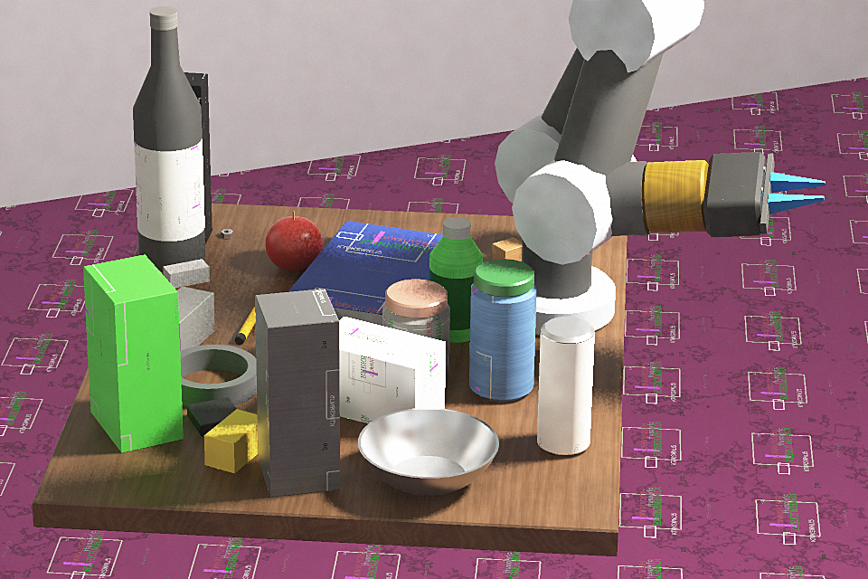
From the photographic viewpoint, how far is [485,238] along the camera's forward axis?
3.108 meters

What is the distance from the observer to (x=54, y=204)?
5.357 meters

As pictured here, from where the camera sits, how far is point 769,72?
5.916 meters

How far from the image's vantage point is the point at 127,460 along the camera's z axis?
2.640 m

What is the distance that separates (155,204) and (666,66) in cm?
296.7

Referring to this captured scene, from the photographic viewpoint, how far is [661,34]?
2.683 meters

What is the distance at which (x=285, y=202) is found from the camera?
5.381 metres

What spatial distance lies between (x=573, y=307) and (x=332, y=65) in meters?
2.686

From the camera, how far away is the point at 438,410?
2654 millimetres

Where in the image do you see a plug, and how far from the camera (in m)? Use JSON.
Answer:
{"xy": [209, 413], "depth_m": 2.697}

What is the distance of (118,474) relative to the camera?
261.6 centimetres

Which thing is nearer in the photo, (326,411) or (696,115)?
(326,411)

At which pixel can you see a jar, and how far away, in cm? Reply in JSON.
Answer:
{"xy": [503, 330], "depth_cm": 271.2}

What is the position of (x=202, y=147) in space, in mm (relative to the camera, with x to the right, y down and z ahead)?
(-263, -162, 3030)

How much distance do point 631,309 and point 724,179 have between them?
7.466 feet

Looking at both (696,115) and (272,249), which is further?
(696,115)

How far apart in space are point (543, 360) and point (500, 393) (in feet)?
0.448

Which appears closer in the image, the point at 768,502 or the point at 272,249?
the point at 272,249

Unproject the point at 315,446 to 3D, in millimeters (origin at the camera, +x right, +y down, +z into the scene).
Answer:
(-115, 151, 2566)
